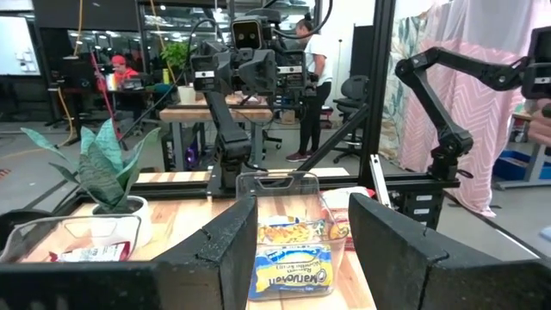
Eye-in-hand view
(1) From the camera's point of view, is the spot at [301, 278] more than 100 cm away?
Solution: No.
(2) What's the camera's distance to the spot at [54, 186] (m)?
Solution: 2.605
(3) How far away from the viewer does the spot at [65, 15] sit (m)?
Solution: 3.770
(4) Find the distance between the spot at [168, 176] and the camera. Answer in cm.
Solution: 81.1
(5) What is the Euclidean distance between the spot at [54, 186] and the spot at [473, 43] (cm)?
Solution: 400.4
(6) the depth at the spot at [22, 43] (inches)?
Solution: 145.3
